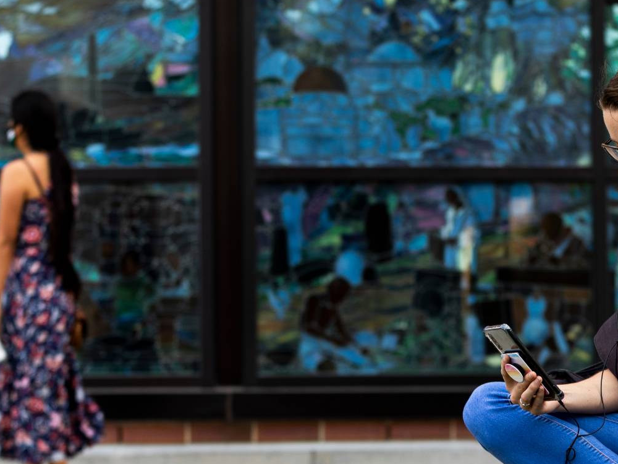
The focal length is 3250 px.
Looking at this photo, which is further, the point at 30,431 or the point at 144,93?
the point at 144,93

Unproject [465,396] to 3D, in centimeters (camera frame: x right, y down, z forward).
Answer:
(83, 88, 1729)

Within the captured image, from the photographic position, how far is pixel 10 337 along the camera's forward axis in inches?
576

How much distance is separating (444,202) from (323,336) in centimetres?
96

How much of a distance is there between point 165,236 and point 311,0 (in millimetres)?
1473

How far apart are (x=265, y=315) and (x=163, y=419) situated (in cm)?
78

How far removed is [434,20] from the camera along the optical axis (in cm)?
1744

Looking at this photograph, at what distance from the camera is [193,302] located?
17.4 m

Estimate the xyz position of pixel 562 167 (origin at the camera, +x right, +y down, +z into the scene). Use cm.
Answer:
(135, -34, 1738)

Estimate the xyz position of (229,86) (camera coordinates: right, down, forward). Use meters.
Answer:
(-0.42, -0.77, 17.24)

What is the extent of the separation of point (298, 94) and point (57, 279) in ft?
10.1

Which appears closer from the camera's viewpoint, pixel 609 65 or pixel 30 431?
pixel 30 431

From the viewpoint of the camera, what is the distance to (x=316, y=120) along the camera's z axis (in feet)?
56.9

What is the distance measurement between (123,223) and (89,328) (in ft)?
1.95

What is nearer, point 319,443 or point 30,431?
point 30,431

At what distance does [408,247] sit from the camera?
17.4 m

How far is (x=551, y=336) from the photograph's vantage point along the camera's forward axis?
57.4 ft

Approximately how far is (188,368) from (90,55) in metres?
1.75

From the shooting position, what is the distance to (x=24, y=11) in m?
17.4

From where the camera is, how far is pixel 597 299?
57.1 ft

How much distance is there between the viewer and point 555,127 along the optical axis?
1747 cm
